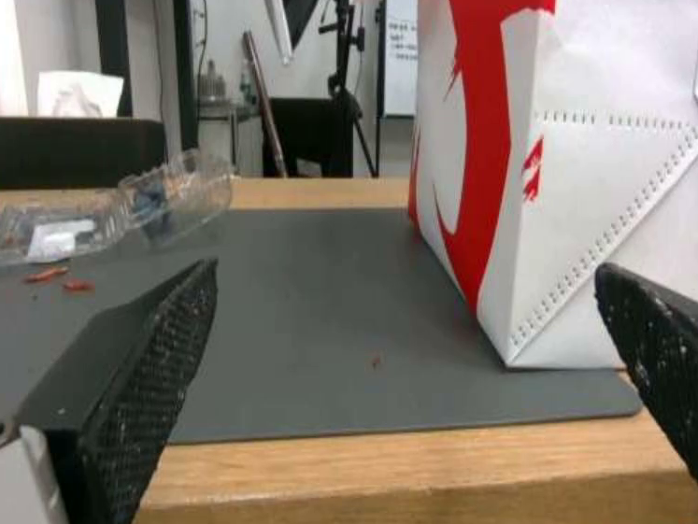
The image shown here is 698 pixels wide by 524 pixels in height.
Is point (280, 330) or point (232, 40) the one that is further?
point (232, 40)

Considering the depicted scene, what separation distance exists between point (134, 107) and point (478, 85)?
1.00 m

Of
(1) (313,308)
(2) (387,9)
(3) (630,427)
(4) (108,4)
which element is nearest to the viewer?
(3) (630,427)

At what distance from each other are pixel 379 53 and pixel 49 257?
2.30 m

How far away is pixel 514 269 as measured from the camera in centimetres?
21.8

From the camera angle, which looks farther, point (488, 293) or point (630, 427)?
point (488, 293)

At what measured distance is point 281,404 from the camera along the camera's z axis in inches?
8.18

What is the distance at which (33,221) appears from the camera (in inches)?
17.94

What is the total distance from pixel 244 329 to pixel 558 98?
195 mm

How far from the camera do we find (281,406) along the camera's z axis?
0.21 metres

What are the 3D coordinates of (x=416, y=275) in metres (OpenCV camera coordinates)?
(0.053, 0.008, 0.359)

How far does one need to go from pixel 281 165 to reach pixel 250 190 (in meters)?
1.94

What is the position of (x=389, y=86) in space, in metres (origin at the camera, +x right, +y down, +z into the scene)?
(0.223, -0.728, 2.492)

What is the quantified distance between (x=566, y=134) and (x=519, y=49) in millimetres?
37

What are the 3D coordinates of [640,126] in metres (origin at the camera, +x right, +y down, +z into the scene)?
(0.138, -0.048, 0.207)

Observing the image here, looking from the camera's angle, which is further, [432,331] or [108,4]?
[108,4]

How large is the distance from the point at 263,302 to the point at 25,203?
0.49m

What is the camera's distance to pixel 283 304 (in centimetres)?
31.0

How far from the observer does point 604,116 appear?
20.5 centimetres

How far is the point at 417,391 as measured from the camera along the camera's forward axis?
0.711 feet

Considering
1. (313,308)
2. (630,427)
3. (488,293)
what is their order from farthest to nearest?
(313,308) > (488,293) > (630,427)

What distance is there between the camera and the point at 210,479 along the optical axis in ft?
0.55

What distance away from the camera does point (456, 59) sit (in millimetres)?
287
